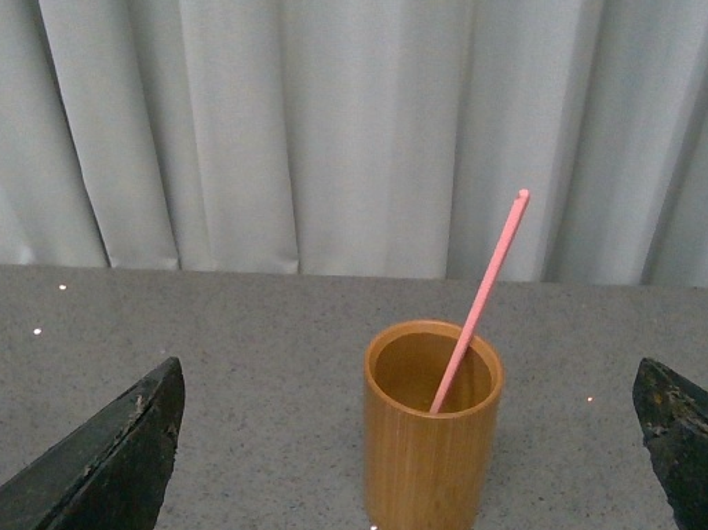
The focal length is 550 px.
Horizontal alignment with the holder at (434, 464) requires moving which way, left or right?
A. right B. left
A
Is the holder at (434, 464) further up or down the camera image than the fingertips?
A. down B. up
A
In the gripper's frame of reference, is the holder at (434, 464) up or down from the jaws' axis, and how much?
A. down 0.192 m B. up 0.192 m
A
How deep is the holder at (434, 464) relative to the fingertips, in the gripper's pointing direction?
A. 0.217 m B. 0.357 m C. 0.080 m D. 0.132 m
D
